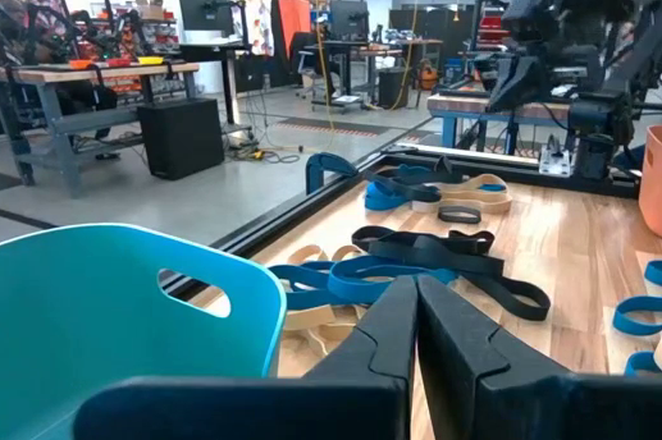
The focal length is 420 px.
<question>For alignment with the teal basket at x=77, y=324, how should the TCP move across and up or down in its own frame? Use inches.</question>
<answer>8.1 left and 3.8 down</answer>
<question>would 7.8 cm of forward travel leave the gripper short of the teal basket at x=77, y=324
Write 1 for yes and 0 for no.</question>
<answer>1</answer>
